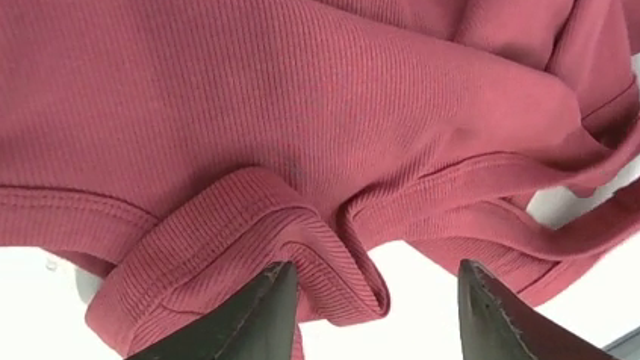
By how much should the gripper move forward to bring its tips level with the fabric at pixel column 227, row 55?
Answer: That'd be 5.7 centimetres.
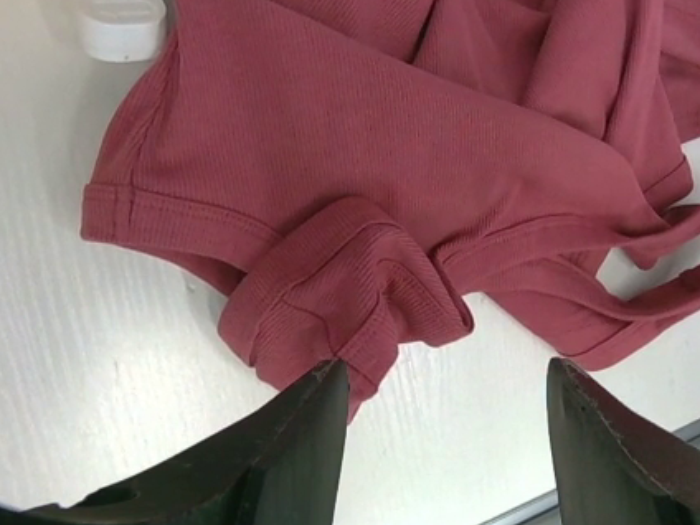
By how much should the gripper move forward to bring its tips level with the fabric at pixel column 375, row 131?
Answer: That'd be 12.5 centimetres.
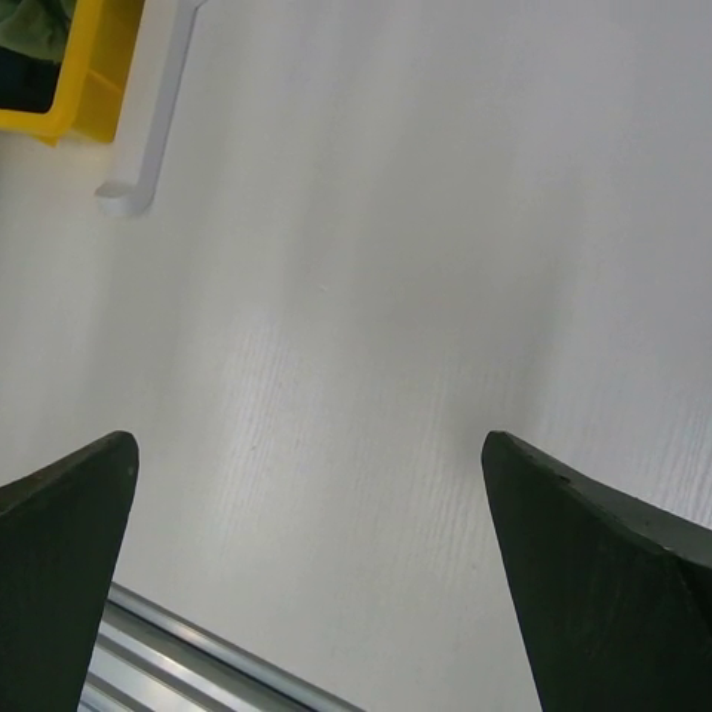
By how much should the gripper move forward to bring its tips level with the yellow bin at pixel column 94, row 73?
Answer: That'd be 32.6 centimetres.
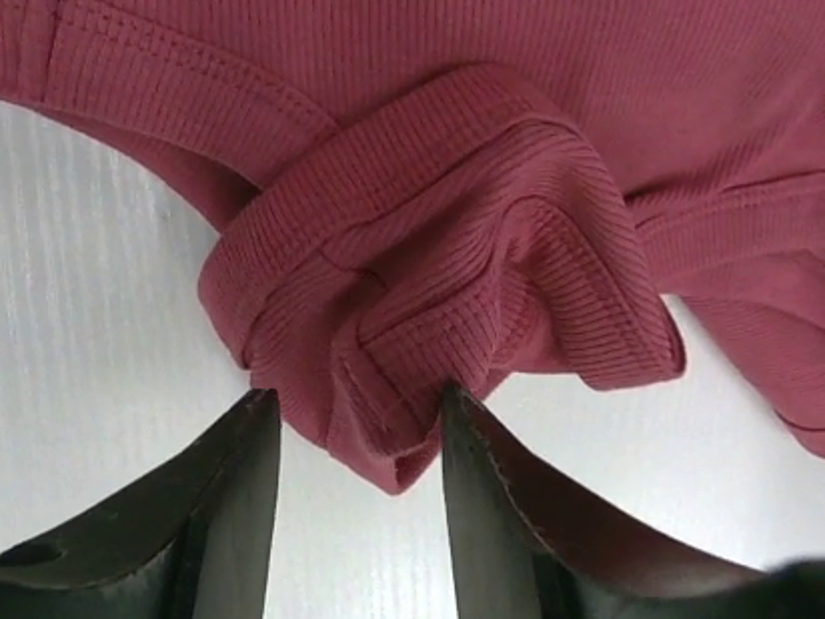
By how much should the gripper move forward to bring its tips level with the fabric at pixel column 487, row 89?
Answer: That'd be 4.3 centimetres.
